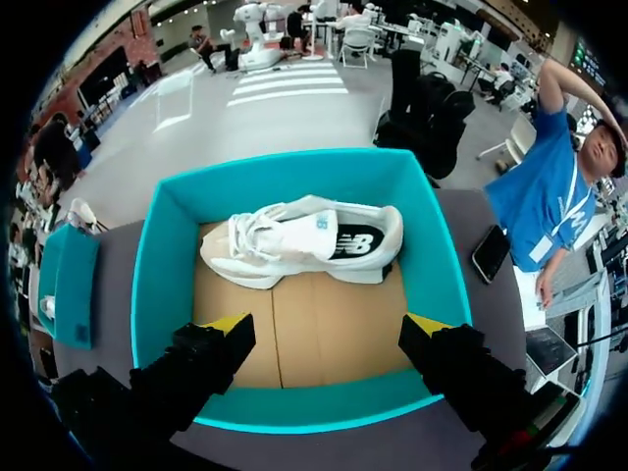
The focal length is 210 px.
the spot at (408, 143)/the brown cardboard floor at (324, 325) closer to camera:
The brown cardboard floor at (324, 325).
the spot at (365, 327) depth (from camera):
11.3 in.
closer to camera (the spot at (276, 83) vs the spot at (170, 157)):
The spot at (170, 157).
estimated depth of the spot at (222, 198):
11.2 in.
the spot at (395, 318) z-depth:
11.5 in.
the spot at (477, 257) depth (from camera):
13.2 in.
